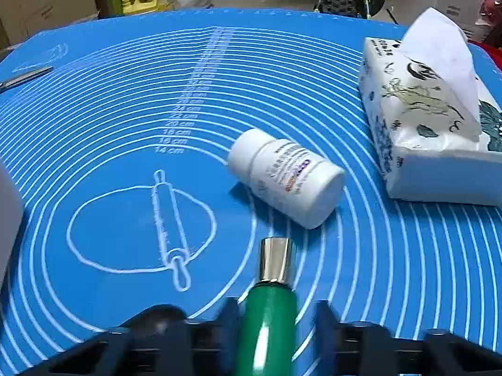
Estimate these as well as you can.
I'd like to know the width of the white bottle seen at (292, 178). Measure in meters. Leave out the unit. 0.034
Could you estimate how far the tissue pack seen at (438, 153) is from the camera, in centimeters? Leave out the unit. 17.4
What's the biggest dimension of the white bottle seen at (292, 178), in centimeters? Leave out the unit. 6.5
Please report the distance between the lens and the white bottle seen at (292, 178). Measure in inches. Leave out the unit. 6.8
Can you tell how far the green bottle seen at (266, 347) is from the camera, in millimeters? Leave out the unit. 119
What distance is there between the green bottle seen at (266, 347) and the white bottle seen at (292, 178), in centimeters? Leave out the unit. 8.6
